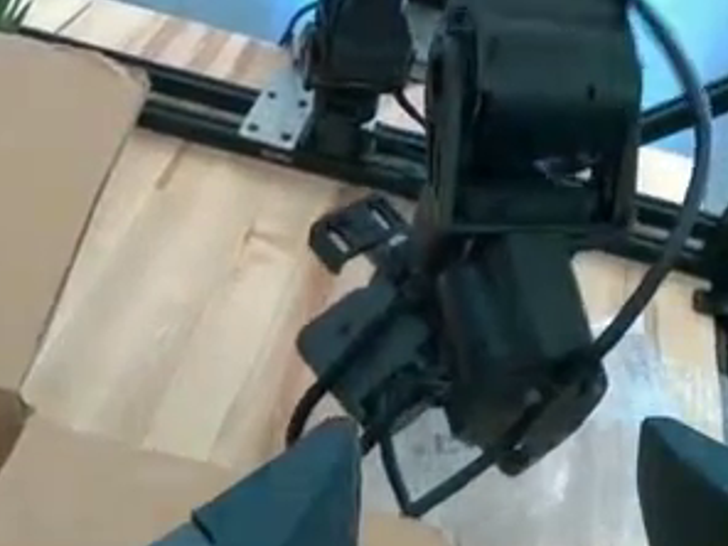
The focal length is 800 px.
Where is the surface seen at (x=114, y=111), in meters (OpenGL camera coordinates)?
(-0.082, 0.053, -0.275)

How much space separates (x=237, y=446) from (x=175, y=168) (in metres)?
0.28

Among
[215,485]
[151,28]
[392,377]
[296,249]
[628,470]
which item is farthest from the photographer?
[151,28]

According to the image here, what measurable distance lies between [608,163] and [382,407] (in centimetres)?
15.1

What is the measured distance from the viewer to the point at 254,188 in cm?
70.9

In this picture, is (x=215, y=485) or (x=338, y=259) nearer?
(x=215, y=485)

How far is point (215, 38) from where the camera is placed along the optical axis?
2.805ft

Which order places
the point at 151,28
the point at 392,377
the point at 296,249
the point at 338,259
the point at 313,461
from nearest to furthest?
1. the point at 313,461
2. the point at 392,377
3. the point at 338,259
4. the point at 296,249
5. the point at 151,28

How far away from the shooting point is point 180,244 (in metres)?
0.65

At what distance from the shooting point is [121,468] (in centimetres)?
22.0

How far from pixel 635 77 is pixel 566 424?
137 mm

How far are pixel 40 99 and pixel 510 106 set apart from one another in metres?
0.16

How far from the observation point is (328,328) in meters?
0.39

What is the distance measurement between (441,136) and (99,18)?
0.66 m

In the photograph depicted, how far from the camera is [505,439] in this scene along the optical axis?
0.32m

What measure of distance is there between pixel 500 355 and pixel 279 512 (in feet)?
0.72

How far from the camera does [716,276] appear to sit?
2.300 ft

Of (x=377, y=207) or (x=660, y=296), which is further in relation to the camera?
(x=660, y=296)

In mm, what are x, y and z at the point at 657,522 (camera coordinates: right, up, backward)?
(36, -31, -93)

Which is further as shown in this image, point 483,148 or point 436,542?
point 483,148

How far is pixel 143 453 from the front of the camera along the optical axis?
0.23m

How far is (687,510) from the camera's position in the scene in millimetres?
85

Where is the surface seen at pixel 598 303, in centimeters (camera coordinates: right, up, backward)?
(20.2, -2.6, -66.9)
